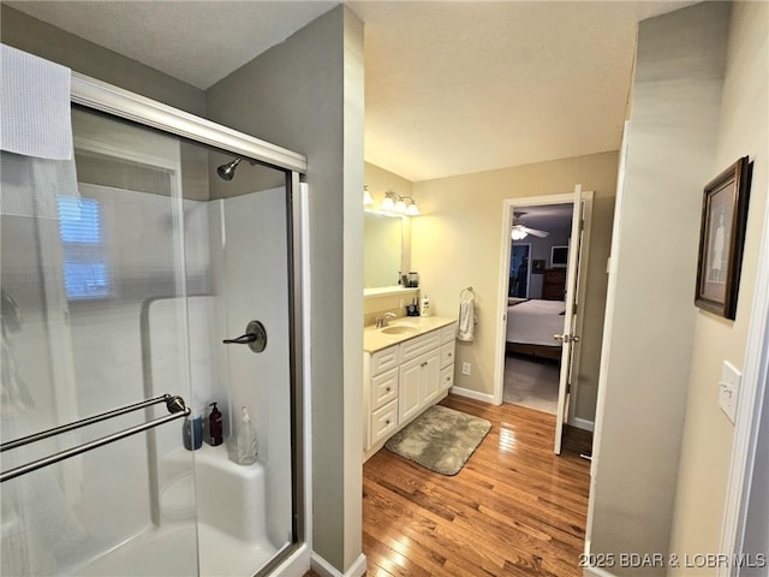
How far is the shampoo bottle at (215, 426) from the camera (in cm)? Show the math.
Endpoints: (214, 401), (216, 446)
True span ≈ 25.7 cm
Span in the image = √((216 - 214)² + (446 - 401)²) = 45 px
Focal length ≈ 300 px
Depth = focal length · true span / span in the image = 300 · 25.7 / 45 = 171.3 cm
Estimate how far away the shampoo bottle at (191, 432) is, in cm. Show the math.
Endpoints: (190, 413), (190, 451)
True span ≈ 19.7 cm
Span in the image = 451 - 413 = 38 px
Depth = focal length · true span / span in the image = 300 · 19.7 / 38 = 155.5 cm
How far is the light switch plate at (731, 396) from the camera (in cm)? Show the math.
Endpoints: (724, 360), (734, 424)
True span ≈ 16.6 cm
Span in the image = √((734 - 724)² + (424 - 360)²) = 65 px
Depth = focal length · true span / span in the image = 300 · 16.6 / 65 = 76.6 cm
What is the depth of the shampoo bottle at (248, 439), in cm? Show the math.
Endpoints: (246, 407), (246, 465)
True span ≈ 30.5 cm
Span in the image = 465 - 407 = 58 px
Depth = focal length · true span / span in the image = 300 · 30.5 / 58 = 157.8 cm
